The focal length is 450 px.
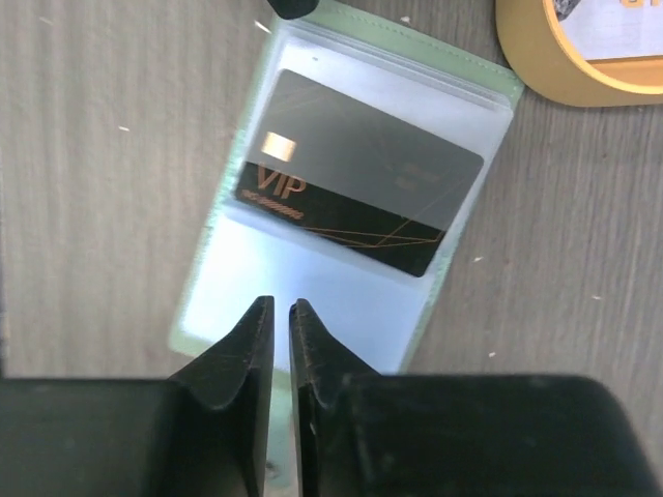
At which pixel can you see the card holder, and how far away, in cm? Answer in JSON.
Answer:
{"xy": [299, 280], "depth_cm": 19.0}

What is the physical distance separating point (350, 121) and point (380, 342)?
0.094 meters

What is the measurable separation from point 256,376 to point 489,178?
0.486 feet

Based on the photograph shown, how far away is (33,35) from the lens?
6.90 inches

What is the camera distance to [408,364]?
207mm

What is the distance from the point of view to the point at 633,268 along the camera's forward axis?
207 millimetres

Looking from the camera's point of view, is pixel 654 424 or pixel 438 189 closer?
pixel 438 189

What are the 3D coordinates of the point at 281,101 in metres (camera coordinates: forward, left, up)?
(0.170, 0.019, 0.056)

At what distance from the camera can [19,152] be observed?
182mm

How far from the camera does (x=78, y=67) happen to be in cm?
17.8

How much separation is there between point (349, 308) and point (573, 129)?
4.69 inches

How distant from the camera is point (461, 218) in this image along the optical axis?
18.6 cm

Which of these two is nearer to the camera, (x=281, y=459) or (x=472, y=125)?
(x=472, y=125)

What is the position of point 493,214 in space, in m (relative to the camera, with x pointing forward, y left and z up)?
(0.199, -0.069, 0.014)

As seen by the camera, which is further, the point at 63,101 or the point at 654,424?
the point at 654,424

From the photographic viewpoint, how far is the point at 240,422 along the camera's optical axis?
0.198 feet

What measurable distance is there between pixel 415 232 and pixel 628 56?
105mm

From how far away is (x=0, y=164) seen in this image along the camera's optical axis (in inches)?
7.16
